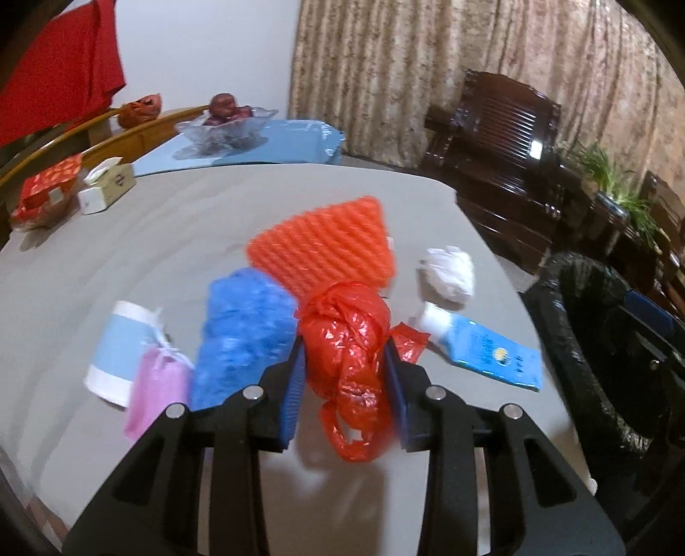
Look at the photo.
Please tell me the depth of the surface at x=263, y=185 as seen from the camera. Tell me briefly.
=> Around 39.4 centimetres.
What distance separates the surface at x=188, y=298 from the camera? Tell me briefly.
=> That's 21.5 centimetres.
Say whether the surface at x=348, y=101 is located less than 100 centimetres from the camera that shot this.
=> no
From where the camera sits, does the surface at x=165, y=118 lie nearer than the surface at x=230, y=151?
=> no
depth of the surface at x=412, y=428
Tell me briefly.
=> The depth is 6.6 centimetres.
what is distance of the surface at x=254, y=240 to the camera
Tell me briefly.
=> It's 19.1 centimetres away.
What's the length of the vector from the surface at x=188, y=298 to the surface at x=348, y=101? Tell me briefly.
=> Estimated: 227.3 centimetres.
